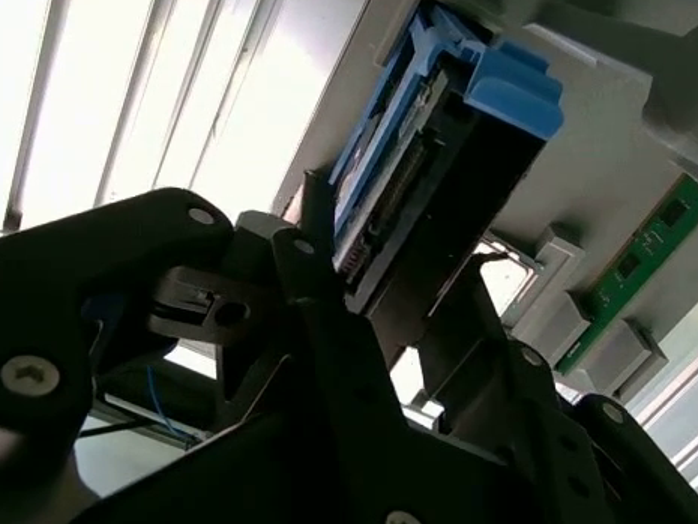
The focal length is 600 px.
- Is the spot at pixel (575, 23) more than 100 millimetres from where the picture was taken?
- yes
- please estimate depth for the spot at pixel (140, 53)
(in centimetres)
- 25.3 centimetres, roughly.
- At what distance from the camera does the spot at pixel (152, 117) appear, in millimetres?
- About 266 millimetres.
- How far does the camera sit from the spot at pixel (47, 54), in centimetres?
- Maybe 25.5 centimetres.
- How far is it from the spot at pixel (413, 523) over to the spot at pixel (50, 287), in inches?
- 2.1 inches
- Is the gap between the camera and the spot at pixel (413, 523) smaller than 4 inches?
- yes
